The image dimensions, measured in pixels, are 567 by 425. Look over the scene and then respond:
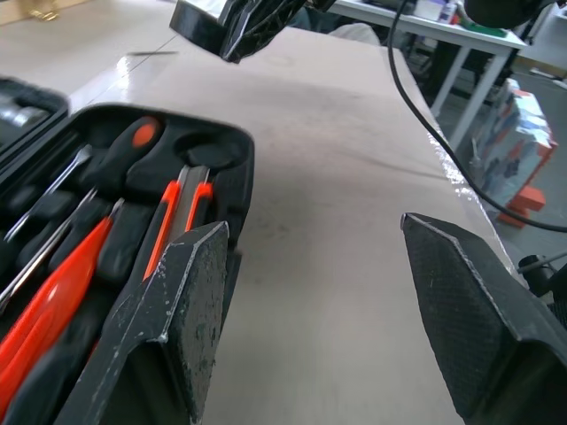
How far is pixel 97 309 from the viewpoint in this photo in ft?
0.53

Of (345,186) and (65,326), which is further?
(345,186)

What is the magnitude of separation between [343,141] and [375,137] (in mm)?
44

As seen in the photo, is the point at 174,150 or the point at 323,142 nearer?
the point at 174,150

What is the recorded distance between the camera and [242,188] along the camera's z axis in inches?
9.08

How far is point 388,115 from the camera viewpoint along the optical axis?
435 millimetres

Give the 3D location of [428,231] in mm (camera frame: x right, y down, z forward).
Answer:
(35, 5, 85)

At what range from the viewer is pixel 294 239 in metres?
0.24

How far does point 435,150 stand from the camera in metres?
0.39

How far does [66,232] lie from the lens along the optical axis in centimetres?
19.3

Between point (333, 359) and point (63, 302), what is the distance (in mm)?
131

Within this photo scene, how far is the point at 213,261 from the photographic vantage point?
0.274 ft

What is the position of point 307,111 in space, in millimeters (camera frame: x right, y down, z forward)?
(28, -118, 407)

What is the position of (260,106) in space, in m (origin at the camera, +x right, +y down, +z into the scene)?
(-0.027, -0.120, 0.396)

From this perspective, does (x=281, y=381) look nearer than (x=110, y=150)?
Yes

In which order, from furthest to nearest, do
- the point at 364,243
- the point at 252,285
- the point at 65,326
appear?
the point at 364,243, the point at 252,285, the point at 65,326

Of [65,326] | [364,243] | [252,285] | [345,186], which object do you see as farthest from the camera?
[345,186]

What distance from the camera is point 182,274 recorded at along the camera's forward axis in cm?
6.7

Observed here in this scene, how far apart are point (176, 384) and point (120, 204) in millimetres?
168

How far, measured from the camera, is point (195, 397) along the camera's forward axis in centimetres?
6.8

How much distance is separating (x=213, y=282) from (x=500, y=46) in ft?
5.25

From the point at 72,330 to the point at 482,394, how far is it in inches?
6.11

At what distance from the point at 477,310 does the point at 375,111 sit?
0.41m
